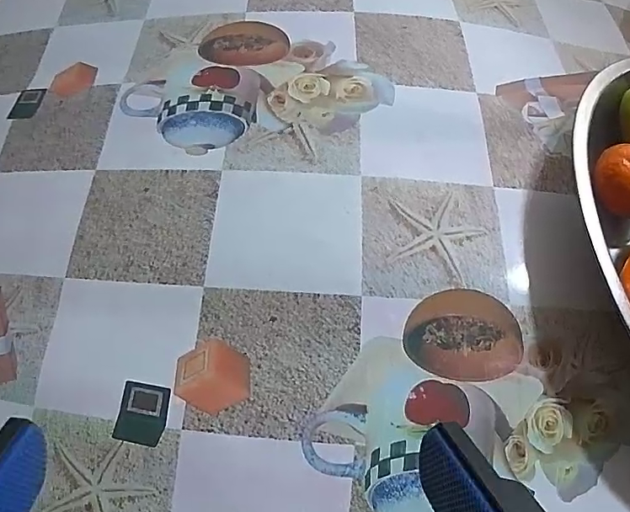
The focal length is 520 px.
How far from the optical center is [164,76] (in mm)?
276

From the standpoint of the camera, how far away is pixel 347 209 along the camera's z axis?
23.8 cm

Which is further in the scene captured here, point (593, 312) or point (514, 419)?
point (593, 312)

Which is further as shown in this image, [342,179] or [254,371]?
[342,179]

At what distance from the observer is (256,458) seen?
18.6 centimetres

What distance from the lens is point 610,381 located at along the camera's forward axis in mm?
202

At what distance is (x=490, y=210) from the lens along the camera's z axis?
24.0cm

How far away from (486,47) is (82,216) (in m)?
0.253

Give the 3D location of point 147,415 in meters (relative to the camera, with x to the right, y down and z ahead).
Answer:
(-0.065, 0.064, 0.191)

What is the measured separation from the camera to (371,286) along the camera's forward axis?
220mm

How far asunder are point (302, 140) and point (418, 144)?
2.31 inches

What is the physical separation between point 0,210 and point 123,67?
0.113 meters

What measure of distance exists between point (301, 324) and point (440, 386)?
0.063 m

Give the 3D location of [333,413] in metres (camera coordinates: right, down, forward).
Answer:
(0.008, 0.061, 0.195)

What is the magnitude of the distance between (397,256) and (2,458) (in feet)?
0.586

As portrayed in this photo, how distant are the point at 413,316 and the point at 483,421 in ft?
0.173

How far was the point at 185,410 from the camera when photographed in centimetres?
19.3

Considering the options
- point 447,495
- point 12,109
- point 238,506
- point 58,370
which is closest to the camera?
point 447,495

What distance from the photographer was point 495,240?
232mm

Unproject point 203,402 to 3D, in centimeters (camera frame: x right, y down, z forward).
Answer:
(-4.3, 5.8, 19.5)

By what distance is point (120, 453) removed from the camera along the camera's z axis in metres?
0.184

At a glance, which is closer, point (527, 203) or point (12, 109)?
point (527, 203)

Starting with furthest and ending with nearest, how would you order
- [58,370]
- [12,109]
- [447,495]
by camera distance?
1. [12,109]
2. [58,370]
3. [447,495]
